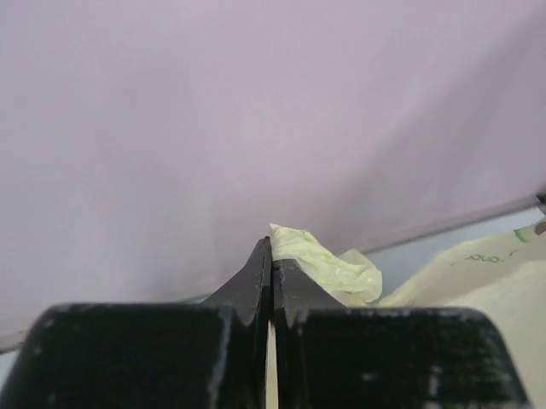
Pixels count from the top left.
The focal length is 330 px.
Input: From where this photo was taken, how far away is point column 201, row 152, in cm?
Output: 36.7 cm
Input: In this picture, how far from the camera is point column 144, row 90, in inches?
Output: 11.6 in
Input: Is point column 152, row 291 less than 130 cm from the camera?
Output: yep
